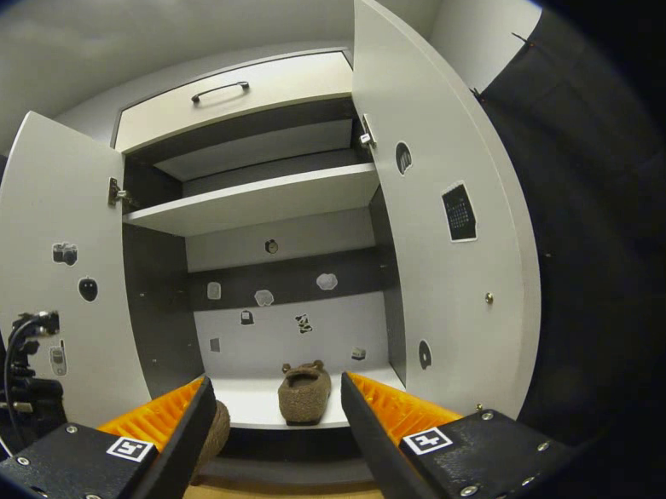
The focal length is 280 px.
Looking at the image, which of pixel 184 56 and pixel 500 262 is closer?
pixel 500 262

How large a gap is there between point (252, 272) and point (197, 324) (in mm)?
233

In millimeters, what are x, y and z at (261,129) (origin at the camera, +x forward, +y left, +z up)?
(518, 141, 293)

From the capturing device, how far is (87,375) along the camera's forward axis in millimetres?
242

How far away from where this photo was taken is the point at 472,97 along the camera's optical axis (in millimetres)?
149

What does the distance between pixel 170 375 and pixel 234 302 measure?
27.3 cm

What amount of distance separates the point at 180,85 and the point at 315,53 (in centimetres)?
33.5

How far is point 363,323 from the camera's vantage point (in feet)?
2.190

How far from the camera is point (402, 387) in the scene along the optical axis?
0.486m

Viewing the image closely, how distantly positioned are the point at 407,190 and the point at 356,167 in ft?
0.523

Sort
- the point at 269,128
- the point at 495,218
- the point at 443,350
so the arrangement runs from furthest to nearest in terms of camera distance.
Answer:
the point at 269,128
the point at 443,350
the point at 495,218

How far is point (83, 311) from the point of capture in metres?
0.279

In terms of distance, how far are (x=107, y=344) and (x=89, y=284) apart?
0.122m

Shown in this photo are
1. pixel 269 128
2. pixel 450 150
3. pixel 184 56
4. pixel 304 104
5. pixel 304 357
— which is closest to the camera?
pixel 450 150

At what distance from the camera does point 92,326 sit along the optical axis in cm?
29.0

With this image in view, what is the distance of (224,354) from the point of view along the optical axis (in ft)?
2.119

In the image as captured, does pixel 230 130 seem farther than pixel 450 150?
Yes

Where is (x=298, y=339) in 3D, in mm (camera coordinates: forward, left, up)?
(658, 79, -260)

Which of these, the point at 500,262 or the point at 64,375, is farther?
the point at 64,375

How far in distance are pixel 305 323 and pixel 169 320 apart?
33.7cm

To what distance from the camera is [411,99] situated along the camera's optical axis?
222 mm

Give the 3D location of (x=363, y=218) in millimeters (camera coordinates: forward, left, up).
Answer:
(703, -82, 90)

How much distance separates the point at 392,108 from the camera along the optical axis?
0.280m
